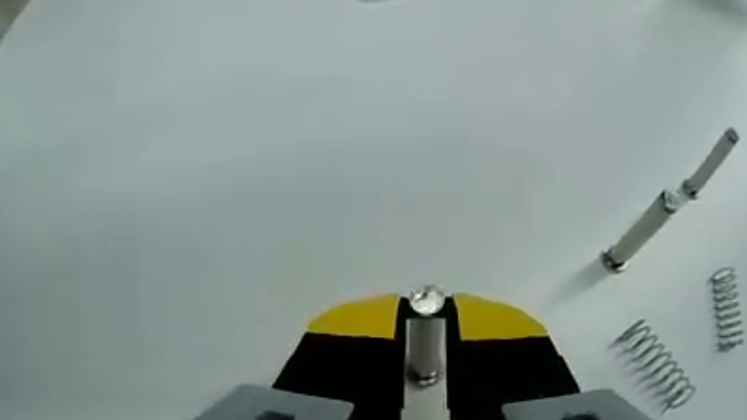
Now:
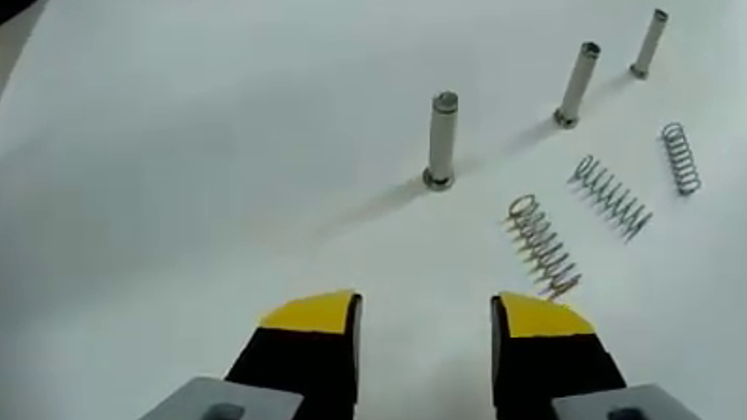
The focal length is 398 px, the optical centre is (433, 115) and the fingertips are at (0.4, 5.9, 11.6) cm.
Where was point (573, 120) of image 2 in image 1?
[621, 264]
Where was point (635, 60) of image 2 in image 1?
[689, 177]
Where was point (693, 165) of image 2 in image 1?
[738, 314]
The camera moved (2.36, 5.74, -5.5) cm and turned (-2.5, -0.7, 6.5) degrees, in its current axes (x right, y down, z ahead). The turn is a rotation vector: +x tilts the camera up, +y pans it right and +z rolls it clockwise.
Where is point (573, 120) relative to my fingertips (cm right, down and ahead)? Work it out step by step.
Match in image 1: (621, 264)
Lens distortion: too large to triangulate
Depth: about 25.1 cm
Right of the camera: about 9.2 cm
Down from the camera: about 0.3 cm
From the fingertips = (right, down, depth) - fingertips = (9.2, 0.3, 25.1) - (0.4, 5.9, 11.6) = (8.8, -5.6, 13.5) cm
Is that point where the fingertips would close? no
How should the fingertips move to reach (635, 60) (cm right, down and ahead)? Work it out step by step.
Match in image 1: (689, 177)
Lens distortion: too large to triangulate
Depth: about 29.3 cm
Right of the camera: about 16.5 cm
Down from the camera: about -4.5 cm
From the fingertips = (right, down, depth) - fingertips = (16.5, -4.5, 29.3) - (0.4, 5.9, 11.6) = (16.1, -10.4, 17.7) cm
Is that point where the fingertips would close? no
